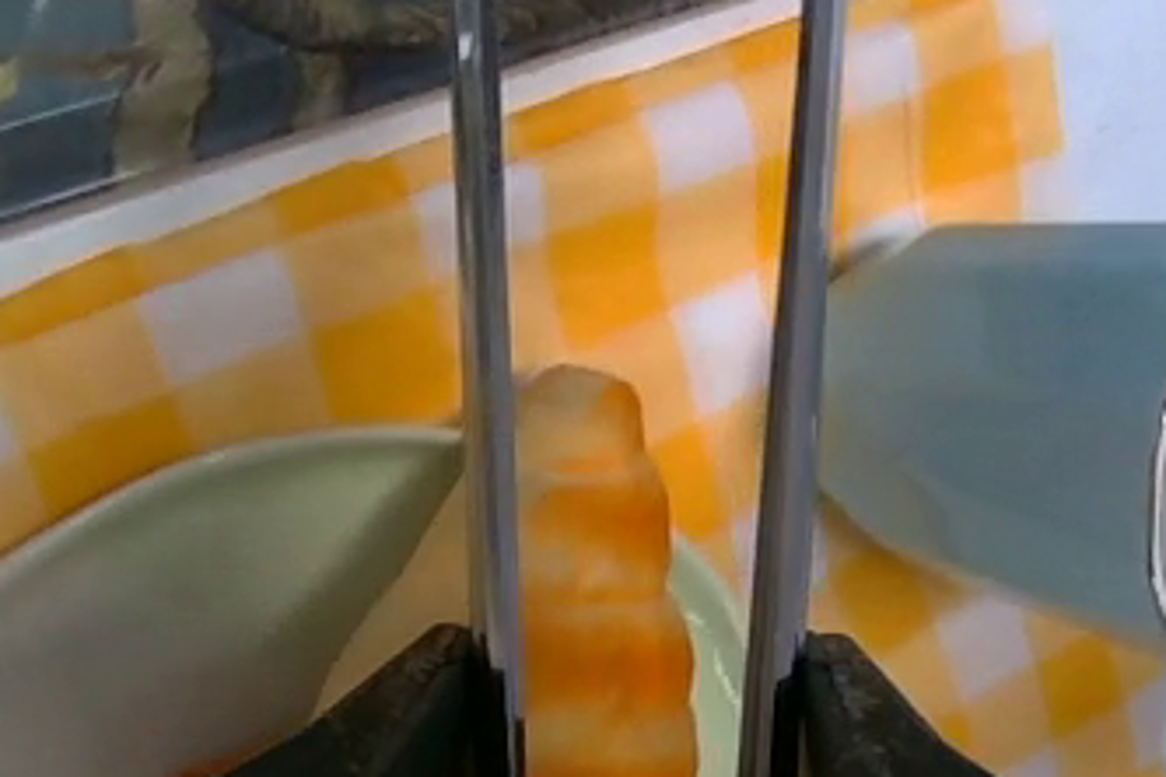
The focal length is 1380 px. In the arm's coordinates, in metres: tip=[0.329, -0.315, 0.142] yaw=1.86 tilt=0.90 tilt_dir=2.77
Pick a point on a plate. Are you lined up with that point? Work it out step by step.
Plate: pixel (166, 631)
Going straight down, the gripper lands at: (254, 490)
Gap right in the picture ≈ -0.016 m
Gap up in the picture ≈ -0.023 m
Picture right, in the arm's axes = (cos(yaw), sin(yaw)) = (cos(1.86), sin(1.86)) = (-0.285, 0.958)
Picture up, in the arm's axes = (-sin(yaw), cos(yaw)) = (-0.958, -0.285)
Move = gap right · picture right + gap up · picture up = -0.016 · (-0.285, 0.958) + (-0.023) · (-0.958, -0.285) = (0.027, -0.009) m
Target = tip + move = (0.329, -0.315) + (0.027, -0.009) = (0.356, -0.324) m
Distance to move = √(0.027² + (-0.009)²) = 0.028 m
Lined up (within 0.02 m)? 0.028 ≥ 0.02, so no
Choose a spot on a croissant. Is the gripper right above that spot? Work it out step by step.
Croissant: pixel (600, 624)
Going straight down, the gripper lands at: (254, 490)
Gap right in the picture ≈ 0.038 m
Gap up in the picture ≈ -0.020 m
Picture right, in the arm's axes = (cos(yaw), sin(yaw)) = (cos(1.86), sin(1.86)) = (-0.285, 0.958)
Picture up, in the arm's axes = (-sin(yaw), cos(yaw)) = (-0.958, -0.285)
Move = gap right · picture right + gap up · picture up = 0.038 · (-0.285, 0.958) + (-0.020) · (-0.958, -0.285) = (0.008, 0.042) m
Target = tip + move = (0.329, -0.315) + (0.008, 0.042) = (0.337, -0.273) m
Distance to move = √(0.008² + 0.042²) = 0.043 m
Lined up (within 0.02 m)? 0.043 ≥ 0.02, so no
